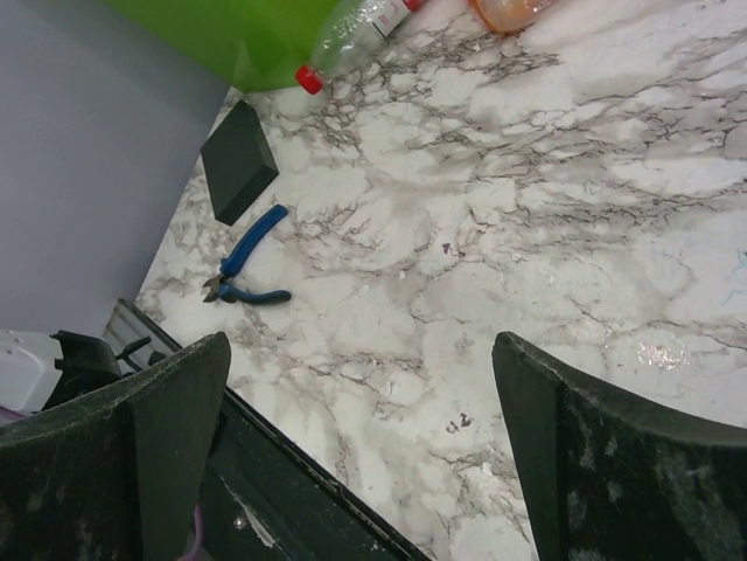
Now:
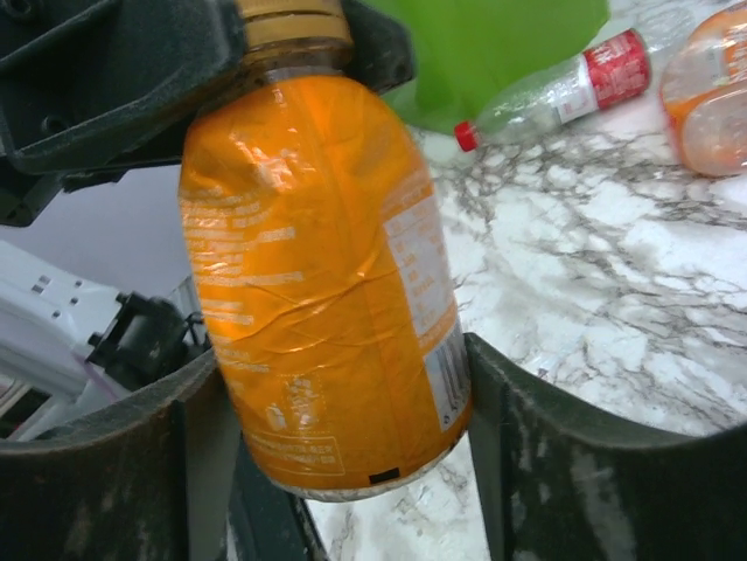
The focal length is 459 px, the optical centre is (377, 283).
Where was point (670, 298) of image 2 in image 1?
[519, 142]
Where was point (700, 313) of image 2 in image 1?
[544, 143]
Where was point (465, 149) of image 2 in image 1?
[312, 92]
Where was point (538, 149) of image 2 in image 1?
[375, 66]
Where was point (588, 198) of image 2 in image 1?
[430, 90]
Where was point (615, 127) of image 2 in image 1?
[430, 22]
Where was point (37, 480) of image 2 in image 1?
on the gripper
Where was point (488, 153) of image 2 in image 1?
[335, 88]
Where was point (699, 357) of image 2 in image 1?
[554, 176]
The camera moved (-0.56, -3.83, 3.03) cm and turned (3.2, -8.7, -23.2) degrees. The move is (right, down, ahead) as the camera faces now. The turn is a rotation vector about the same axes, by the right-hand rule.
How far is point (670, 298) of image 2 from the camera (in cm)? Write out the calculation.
Match in image 1: (519, 142)
Lens distortion: small
With the camera's turn undone = (519, 142) rotated by (-3.2, 8.7, 23.2) degrees = (638, 245)
Disparity in y = 245 - 298 = -53 px
Pixels from centre = 245 - 283 = -38 px
Depth = (focal length · move down - pixels from centre · move ahead) / disparity = (459 · (-3.83) - (-38) · 3.03) / (-53) = (-1757.97 - (-115.14)) / (-53) = -1642.83 / (-53) = 31.0 cm
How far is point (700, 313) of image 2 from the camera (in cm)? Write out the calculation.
Match in image 1: (544, 143)
Lens distortion: small
With the camera's turn undone = (544, 143) rotated by (-3.2, 8.7, 23.2) degrees = (665, 256)
Disparity in y = 256 - 313 = -57 px
Pixels from centre = 256 - 283 = -27 px
Depth = (focal length · move down - pixels from centre · move ahead) / disparity = (459 · (-3.83) - (-27) · 3.03) / (-57) = (-1757.97 - (-81.81)) / (-57) = -1676.16 / (-57) = 29.4 cm
